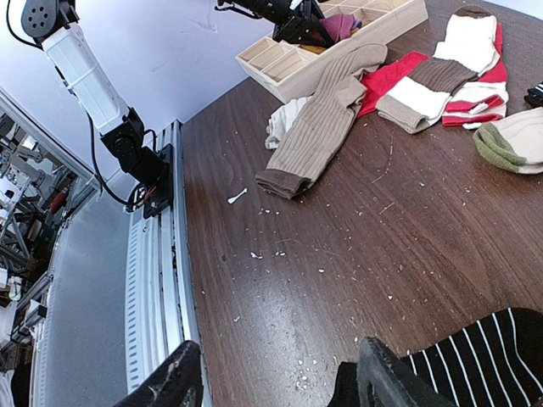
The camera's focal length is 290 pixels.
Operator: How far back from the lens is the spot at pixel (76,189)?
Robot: 87.2 centimetres or so.
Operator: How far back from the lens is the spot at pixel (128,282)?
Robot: 41.0 centimetres or so.
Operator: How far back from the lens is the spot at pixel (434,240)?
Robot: 22.5 centimetres or so.
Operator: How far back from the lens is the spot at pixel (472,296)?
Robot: 18.2 centimetres or so.
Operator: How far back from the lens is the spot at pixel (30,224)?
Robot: 217.4 centimetres or so.
